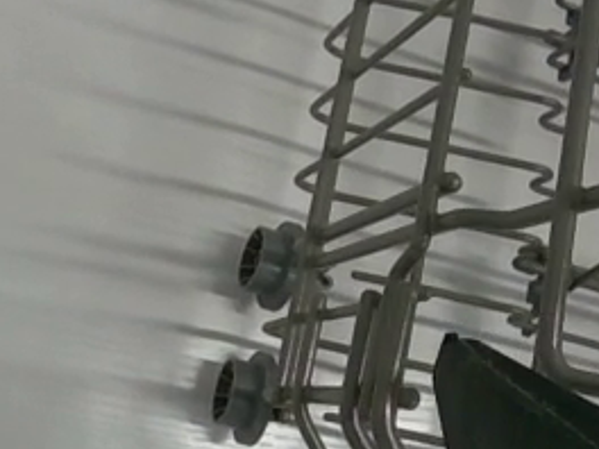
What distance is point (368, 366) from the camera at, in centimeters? The depth is 21.8 centimeters.
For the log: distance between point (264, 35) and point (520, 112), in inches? Estimated: 4.6 inches.
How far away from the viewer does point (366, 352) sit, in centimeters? It's about 22.1 centimeters away.
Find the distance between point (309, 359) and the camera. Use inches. Around 13.6 inches.
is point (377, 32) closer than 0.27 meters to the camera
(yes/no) no
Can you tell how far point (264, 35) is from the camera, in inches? It's roughly 15.3 inches from the lens.
